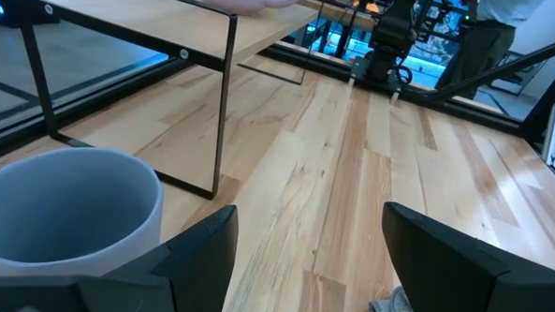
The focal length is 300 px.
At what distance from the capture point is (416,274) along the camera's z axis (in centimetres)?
8.4

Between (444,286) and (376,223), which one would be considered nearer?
(444,286)

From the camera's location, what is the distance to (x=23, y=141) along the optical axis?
12.73 inches

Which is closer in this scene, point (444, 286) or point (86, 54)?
point (444, 286)

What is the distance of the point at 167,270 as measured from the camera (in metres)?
0.061

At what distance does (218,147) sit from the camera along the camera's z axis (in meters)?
0.284

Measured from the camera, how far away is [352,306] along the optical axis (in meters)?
0.250

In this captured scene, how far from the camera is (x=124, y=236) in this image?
0.224 meters

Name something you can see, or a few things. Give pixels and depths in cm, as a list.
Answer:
- dusty blue mug [63, 213]: 19.9 cm

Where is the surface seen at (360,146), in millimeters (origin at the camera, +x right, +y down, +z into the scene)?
(134, -15, 485)

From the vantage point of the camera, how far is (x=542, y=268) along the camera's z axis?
60 millimetres

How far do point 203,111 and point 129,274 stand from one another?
0.426 m

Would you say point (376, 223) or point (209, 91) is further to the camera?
point (209, 91)

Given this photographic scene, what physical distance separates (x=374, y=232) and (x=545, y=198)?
35.4 cm

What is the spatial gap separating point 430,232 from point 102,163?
194 millimetres

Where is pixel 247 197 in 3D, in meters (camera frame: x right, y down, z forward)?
(-0.033, 0.045, 0.333)

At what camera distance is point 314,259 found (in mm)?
284

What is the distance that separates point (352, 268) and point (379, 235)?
63 mm
